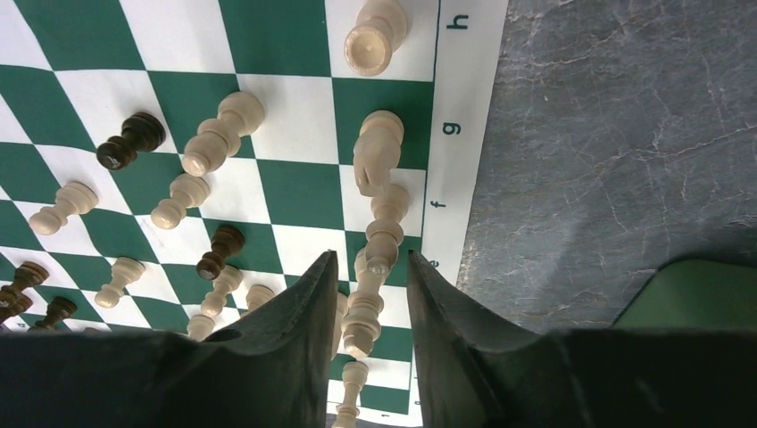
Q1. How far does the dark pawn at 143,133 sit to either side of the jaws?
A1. 93 mm left

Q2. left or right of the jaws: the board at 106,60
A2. left

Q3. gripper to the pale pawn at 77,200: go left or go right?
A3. left

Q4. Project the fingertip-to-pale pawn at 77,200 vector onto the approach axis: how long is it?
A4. 45 mm

